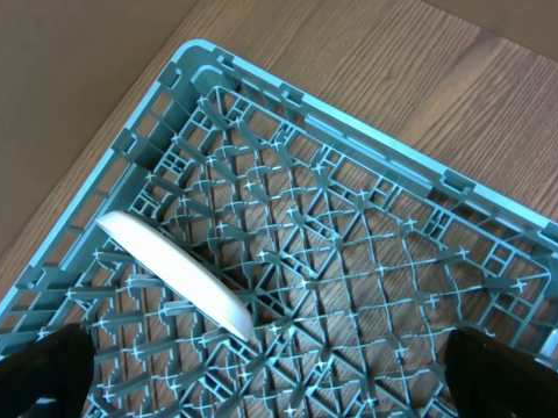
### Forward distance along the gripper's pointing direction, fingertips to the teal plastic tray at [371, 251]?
Approximately 0.307 meters.

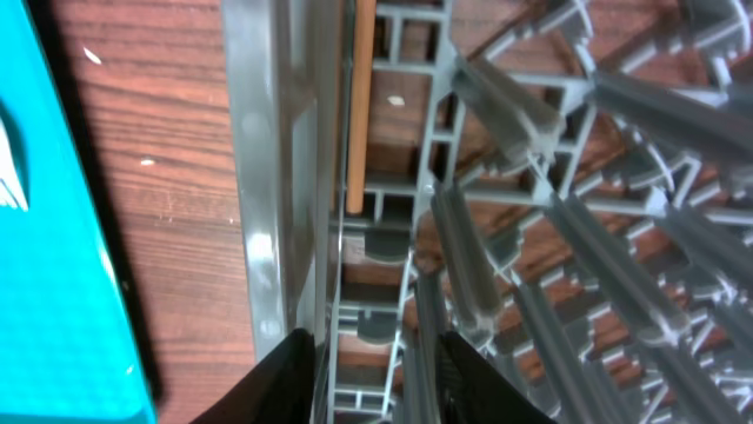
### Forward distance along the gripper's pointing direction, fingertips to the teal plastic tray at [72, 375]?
Approximately 0.118 meters.

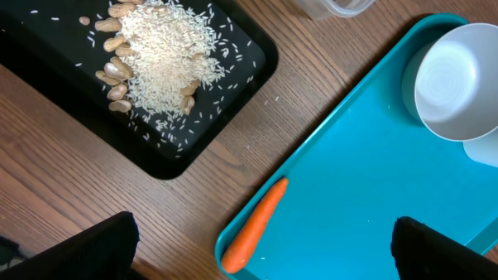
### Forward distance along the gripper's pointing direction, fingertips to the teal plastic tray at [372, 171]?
Approximately 0.212 meters.

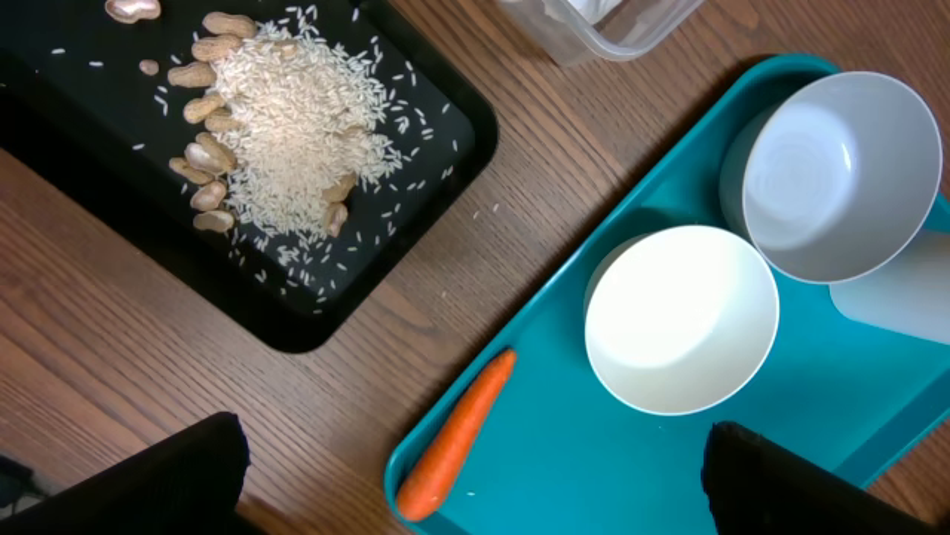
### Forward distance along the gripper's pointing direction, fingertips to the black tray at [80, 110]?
Approximately 0.216 meters.

